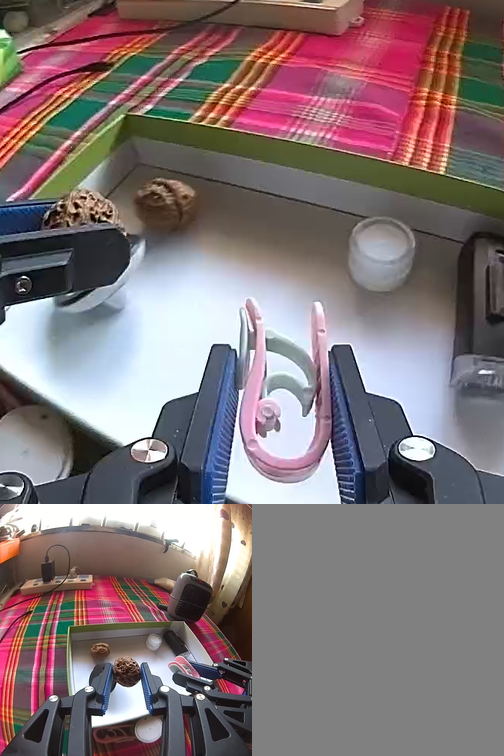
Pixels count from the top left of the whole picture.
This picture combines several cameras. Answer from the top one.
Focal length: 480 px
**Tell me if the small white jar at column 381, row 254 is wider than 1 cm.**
yes

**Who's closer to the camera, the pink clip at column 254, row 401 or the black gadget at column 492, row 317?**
the pink clip

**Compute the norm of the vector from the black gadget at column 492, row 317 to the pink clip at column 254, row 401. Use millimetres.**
95 mm

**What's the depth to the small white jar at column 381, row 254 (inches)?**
7 in

